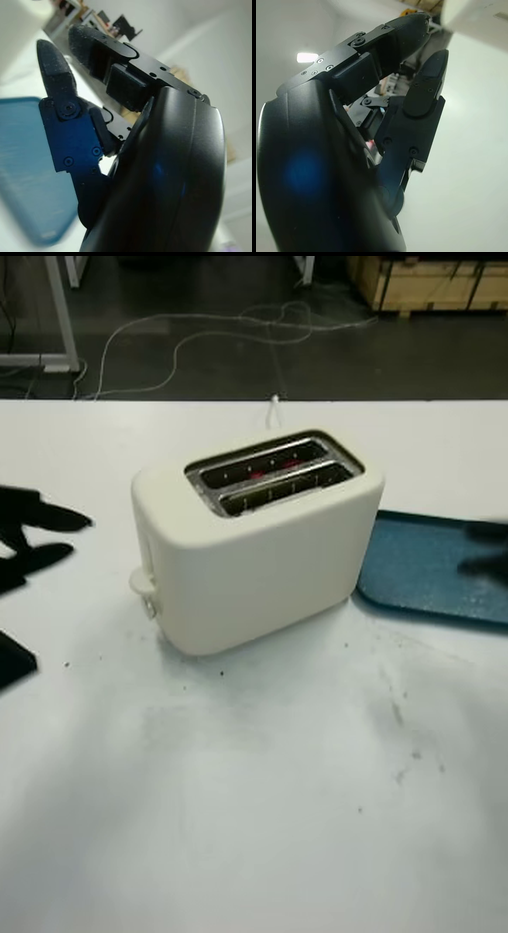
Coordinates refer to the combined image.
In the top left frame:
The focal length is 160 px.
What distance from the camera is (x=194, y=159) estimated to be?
0.06m

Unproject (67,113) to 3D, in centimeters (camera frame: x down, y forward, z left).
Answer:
(-0.6, 7.2, 2.8)

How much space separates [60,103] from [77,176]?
3.5 cm

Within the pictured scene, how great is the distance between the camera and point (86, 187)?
0.230ft

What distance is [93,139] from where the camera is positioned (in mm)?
74

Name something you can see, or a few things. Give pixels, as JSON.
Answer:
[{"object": "tray", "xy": [8, 158]}]

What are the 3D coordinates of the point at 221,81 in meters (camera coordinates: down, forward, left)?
(-0.818, 3.002, -1.726)

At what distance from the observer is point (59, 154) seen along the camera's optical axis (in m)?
0.07

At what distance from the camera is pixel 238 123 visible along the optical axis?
10.023 feet

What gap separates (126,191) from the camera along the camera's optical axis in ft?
0.18

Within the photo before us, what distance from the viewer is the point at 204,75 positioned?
302.8 cm

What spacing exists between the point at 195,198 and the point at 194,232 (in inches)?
0.42

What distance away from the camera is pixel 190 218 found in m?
0.05

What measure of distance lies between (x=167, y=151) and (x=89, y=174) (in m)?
0.04

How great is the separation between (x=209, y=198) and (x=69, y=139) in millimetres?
59
